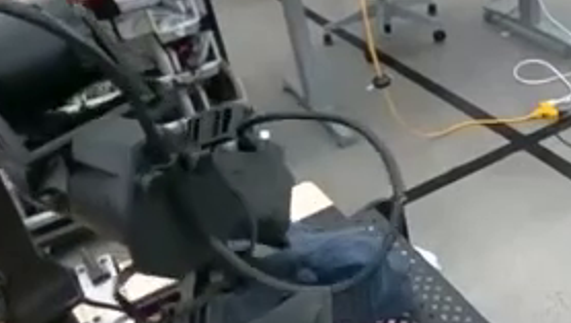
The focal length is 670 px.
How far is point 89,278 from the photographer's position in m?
0.843

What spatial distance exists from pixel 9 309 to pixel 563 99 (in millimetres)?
2419

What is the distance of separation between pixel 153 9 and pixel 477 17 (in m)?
1.884

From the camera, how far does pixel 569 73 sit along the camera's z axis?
2.797 meters

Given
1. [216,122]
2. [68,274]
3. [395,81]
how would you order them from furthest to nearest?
[395,81] > [68,274] > [216,122]

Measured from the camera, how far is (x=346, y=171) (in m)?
2.532

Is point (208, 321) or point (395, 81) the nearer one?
point (208, 321)

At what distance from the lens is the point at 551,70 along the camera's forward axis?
2854mm

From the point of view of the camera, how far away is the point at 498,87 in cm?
284.5

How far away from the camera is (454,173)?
2.393 m

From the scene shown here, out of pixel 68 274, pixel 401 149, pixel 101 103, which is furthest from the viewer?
pixel 401 149

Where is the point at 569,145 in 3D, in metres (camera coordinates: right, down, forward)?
(1.070, -0.066, 2.368)

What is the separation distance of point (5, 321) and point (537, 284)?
1.498m

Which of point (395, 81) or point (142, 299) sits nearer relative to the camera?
point (142, 299)

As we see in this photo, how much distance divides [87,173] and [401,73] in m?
2.912

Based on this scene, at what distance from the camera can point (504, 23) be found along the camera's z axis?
10.831ft

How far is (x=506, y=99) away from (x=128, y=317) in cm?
226.0

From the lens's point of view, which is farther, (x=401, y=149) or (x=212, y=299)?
(x=401, y=149)

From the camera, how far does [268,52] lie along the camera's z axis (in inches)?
143.94

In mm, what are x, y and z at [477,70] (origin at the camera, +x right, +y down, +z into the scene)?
(896, -423, 3016)

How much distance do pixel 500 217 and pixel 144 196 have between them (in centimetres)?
193.2

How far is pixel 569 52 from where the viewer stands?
294.6 cm

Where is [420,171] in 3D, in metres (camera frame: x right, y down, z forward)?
(0.506, 0.038, 2.443)
